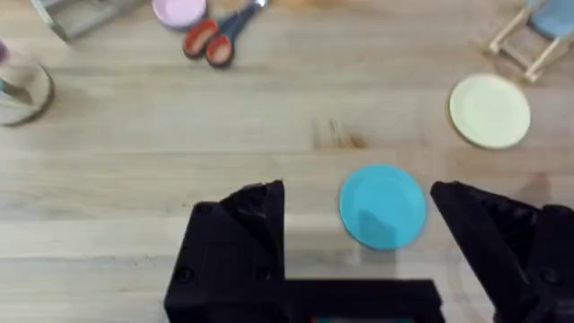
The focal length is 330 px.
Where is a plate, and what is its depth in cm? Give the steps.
Position in the image: (381, 196)
Edges: (339, 207), (425, 207)
Apparent size = 425 − 339 = 86 px
Actual size ≈ 11.4 cm
Distance = focal length × actual size / apparent size = 330 × 11.4 / 86 = 43.7 cm
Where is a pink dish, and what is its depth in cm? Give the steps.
Position in the image: (178, 13)
Edges: (156, 14), (203, 14)
Apparent size = 203 − 156 = 47 px
Actual size ≈ 7.1 cm
Distance = focal length × actual size / apparent size = 330 × 7.1 / 47 = 49.9 cm
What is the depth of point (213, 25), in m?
0.499
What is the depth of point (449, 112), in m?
0.472
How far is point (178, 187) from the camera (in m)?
0.441
